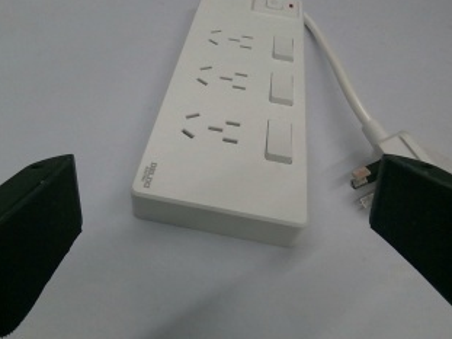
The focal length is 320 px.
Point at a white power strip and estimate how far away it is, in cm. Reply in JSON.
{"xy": [221, 184], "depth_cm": 15.5}
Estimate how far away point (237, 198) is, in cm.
15.1
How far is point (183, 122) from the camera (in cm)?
17.6
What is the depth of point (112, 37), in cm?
25.8
